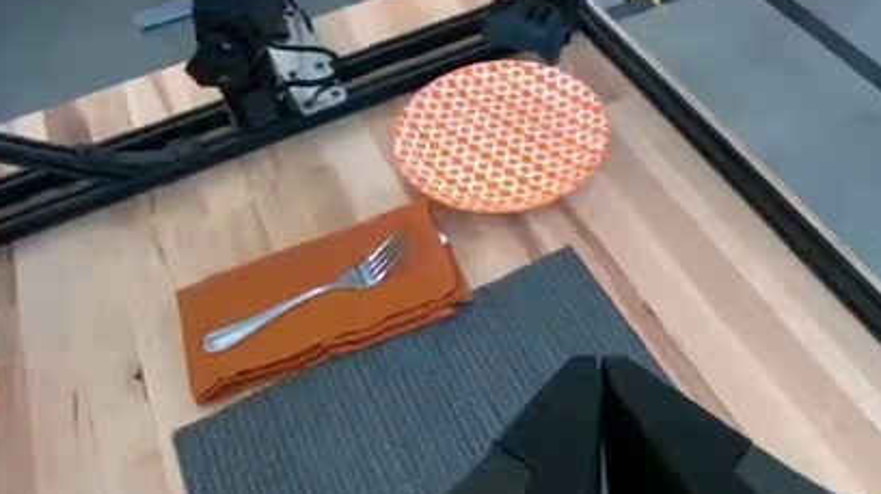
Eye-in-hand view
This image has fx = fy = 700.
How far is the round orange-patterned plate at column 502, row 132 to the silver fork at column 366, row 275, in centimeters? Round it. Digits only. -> 21
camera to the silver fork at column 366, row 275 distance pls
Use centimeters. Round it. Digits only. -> 61
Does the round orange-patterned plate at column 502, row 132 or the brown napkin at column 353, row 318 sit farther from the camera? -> round orange-patterned plate
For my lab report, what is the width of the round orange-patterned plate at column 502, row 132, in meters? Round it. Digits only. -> 0.21
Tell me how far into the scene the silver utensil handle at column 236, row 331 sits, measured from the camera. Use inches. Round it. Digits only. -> 23
